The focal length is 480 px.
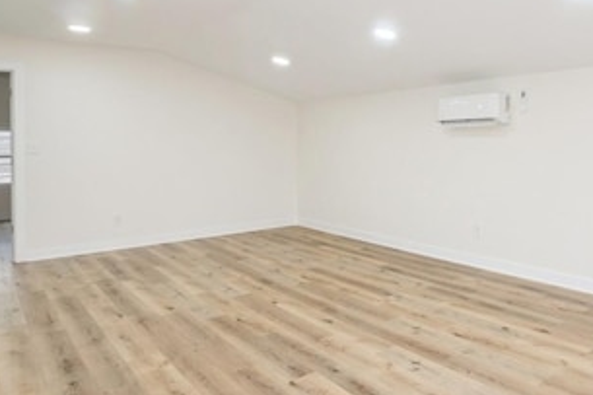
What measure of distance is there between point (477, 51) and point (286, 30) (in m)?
1.77

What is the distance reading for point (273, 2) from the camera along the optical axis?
383 cm

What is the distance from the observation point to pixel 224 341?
132 inches

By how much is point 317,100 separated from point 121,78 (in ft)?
8.04

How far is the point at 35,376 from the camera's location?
10.2 feet

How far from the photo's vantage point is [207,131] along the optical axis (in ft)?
22.6

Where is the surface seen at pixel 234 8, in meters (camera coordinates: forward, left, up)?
(4.11, 0.48, 1.60)

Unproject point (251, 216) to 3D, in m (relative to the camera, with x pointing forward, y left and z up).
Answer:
(7.33, 0.54, -0.24)

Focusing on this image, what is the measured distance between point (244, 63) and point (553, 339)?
466cm

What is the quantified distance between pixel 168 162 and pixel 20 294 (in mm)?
2374

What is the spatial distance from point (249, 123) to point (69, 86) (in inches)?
85.5

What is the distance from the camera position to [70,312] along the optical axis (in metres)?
4.19

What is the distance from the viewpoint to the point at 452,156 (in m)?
4.86

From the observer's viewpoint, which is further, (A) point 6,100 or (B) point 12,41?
(A) point 6,100

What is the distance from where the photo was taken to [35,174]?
237 inches

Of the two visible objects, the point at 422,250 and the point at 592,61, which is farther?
the point at 422,250

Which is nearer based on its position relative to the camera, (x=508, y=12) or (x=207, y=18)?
(x=508, y=12)

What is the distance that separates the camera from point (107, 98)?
6.26 m

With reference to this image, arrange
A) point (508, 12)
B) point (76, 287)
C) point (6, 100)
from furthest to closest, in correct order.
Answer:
point (6, 100), point (76, 287), point (508, 12)

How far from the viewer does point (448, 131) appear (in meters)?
4.86

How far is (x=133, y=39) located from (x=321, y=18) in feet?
8.81

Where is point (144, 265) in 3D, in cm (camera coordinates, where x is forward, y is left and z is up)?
(555, 145, -65)

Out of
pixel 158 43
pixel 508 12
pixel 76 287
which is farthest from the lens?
pixel 158 43
